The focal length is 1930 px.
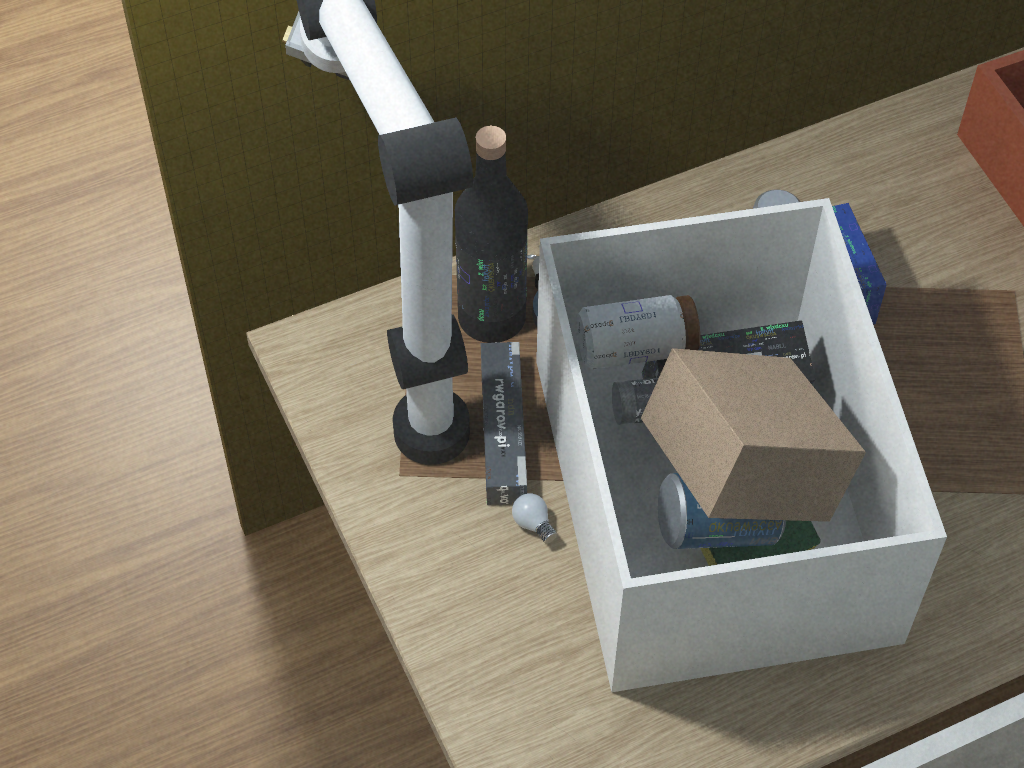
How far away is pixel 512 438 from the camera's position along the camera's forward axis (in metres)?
2.02

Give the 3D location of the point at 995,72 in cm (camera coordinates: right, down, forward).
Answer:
(55.1, -35.5, 220.3)

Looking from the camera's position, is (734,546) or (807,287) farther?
(807,287)

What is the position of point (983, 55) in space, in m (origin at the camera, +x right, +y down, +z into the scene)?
(0.687, -0.479, 2.817)

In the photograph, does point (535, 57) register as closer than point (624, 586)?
No

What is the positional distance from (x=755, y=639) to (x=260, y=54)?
2.809 ft

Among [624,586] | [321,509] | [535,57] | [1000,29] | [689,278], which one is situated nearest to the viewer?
[624,586]

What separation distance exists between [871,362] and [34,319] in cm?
173.6

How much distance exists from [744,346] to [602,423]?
0.18 m

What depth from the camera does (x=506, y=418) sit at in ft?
6.68

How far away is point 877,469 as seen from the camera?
191.0cm

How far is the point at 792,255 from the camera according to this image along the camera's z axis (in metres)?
2.03

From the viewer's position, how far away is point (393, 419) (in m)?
2.04

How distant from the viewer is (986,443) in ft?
6.78

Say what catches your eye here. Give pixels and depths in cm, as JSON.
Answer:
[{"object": "bulb", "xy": [533, 516], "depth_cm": 198.0}, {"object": "jar", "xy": [637, 330], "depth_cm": 192.9}]

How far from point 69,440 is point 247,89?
103.9 centimetres

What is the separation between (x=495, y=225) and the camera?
197.2 cm

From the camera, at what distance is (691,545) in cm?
187.6
